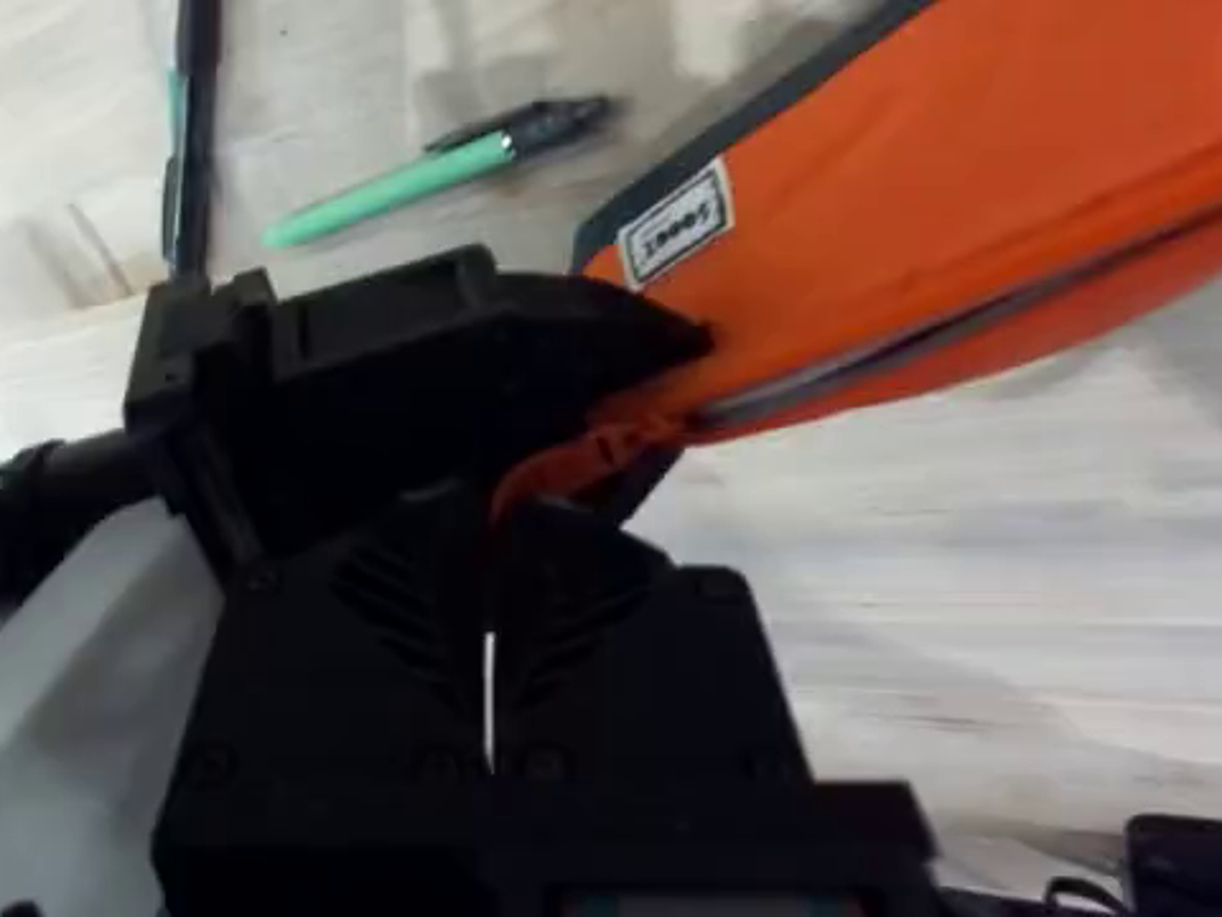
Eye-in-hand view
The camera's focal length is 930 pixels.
- How long is the small white label in reality?
(1) 0.019m (2) 0.036m
- 2
- Looking at this photo, is the small white label or the black pen at (189, 128) farther from where the picture was taken?
(1) the small white label (2) the black pen
- 2
- Distance of the black pen at (189, 128) relative to the green pen at (408, 177)?
(1) 0.049m (2) 0.089m
- 2
- Which would the camera see as farther away: the zipper or the green pen at (408, 177)?
(1) the zipper (2) the green pen
- 2
